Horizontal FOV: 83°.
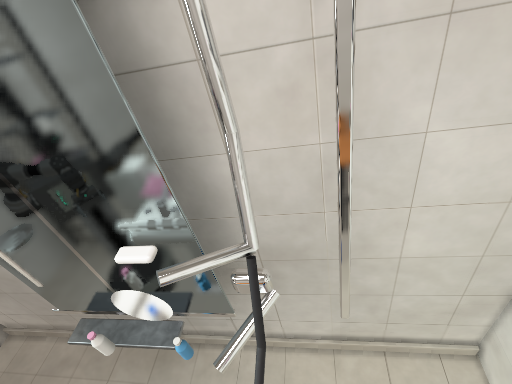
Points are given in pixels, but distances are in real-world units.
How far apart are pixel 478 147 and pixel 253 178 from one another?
0.683 meters

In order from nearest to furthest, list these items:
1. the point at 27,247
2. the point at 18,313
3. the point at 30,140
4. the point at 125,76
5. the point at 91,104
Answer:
the point at 91,104 < the point at 30,140 < the point at 125,76 < the point at 27,247 < the point at 18,313

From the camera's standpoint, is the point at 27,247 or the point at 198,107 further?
the point at 27,247

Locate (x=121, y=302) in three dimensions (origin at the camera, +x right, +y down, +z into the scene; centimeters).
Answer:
(-25.9, 21.2, 55.3)

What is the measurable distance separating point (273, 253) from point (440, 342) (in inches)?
47.91

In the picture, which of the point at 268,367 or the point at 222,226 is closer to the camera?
the point at 222,226

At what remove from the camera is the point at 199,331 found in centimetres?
196.6

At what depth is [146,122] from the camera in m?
0.910

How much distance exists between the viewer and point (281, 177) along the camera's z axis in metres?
0.994

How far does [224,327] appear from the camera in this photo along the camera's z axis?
1875mm

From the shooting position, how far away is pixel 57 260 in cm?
109.2

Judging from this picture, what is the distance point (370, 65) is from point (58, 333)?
8.952 ft

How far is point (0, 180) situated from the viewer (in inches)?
32.54

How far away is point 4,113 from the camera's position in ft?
2.196

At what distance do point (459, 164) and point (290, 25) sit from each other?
25.75 inches

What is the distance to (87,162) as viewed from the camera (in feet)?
2.432

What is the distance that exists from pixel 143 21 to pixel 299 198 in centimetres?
71.0

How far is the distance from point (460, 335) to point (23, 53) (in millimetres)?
2163

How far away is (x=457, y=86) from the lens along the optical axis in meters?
0.733

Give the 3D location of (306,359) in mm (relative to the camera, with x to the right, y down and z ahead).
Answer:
(317, 1050, 1805)

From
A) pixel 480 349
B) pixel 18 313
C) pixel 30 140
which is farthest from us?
pixel 18 313

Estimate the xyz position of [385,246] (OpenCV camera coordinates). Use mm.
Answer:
(526, 221, 1169)
